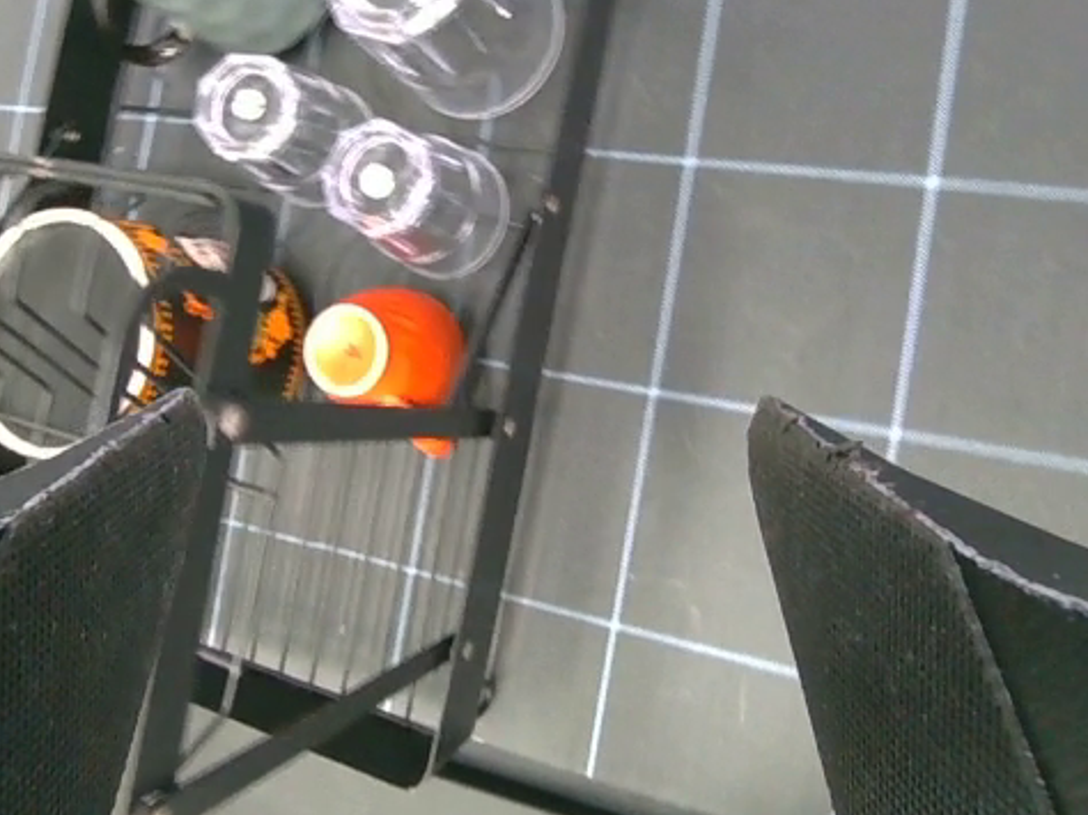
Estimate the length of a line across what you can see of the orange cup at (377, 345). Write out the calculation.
Physical size ≈ 7.2 cm
Edge pixels: (304, 341), (464, 350)
Apparent size = √((464 − 304)² + (350 − 341)²) = 160 px
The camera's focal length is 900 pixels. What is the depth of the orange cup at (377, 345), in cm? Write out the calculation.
Depth = focal length × physical size ÷ apparent size = 900 × 7.2 ÷ 160 = 40.5 cm
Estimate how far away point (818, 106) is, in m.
0.402
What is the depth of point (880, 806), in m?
0.100
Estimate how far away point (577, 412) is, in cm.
42.6
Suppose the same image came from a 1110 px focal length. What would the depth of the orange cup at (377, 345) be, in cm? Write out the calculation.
Depth = focal length × physical size ÷ apparent size = 1110 × 7.2 ÷ 160 = 50.0 cm
